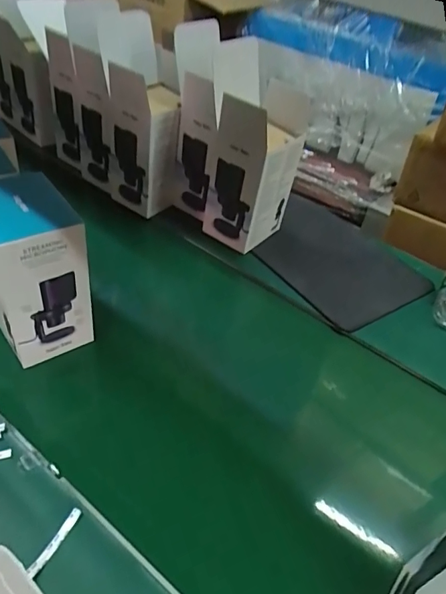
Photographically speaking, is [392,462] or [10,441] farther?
[392,462]

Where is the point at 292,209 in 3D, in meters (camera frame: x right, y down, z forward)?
(0.156, -0.195, 1.013)

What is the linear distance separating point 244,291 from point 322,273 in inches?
7.50

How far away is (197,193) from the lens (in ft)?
3.31

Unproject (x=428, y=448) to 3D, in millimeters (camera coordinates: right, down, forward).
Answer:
(617, 456, 1367)

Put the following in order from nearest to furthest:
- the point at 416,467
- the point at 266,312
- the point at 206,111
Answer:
the point at 206,111 → the point at 266,312 → the point at 416,467

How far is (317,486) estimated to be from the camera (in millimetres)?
1606

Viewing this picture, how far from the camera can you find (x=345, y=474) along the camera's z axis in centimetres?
155.9

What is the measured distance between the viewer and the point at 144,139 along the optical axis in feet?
2.88

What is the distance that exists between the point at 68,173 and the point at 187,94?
48.6cm

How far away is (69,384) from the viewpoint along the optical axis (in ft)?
2.73

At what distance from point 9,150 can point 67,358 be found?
0.37 metres

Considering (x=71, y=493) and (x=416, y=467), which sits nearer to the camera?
(x=71, y=493)

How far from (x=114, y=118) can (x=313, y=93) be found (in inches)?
31.77

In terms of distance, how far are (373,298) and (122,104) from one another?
66.8cm

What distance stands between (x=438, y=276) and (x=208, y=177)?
1.792ft

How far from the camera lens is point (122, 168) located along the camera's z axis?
39.15 inches

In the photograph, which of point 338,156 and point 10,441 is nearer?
point 10,441

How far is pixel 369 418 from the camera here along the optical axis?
146.5 centimetres

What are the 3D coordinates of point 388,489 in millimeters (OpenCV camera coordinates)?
(538, 627, 1481)

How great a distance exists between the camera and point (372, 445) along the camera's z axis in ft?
4.90

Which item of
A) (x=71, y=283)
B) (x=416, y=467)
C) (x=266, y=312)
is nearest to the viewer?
(x=71, y=283)

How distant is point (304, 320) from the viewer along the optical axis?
1210 millimetres
